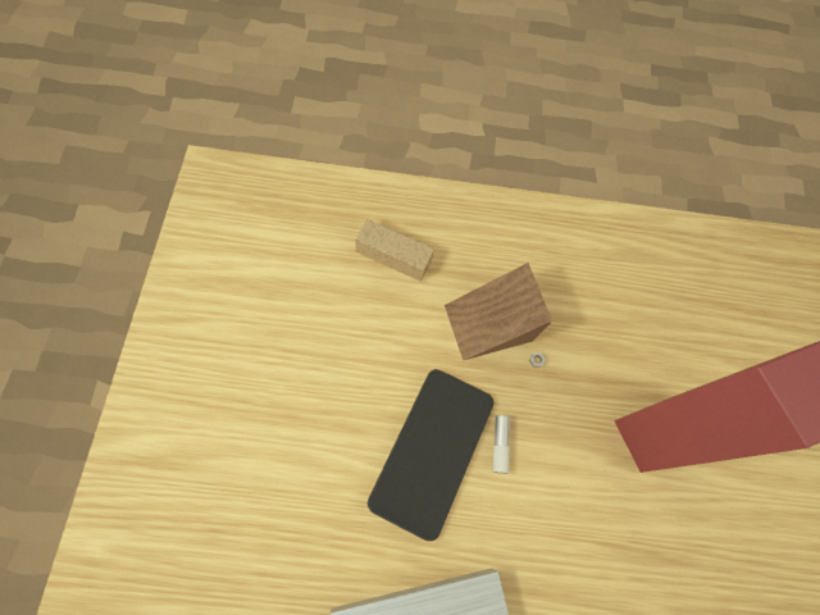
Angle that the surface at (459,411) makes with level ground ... 0 degrees
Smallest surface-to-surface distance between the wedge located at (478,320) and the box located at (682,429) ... 10.6 cm
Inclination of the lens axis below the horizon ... 68 degrees
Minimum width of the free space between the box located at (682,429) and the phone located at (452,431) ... 11.8 cm
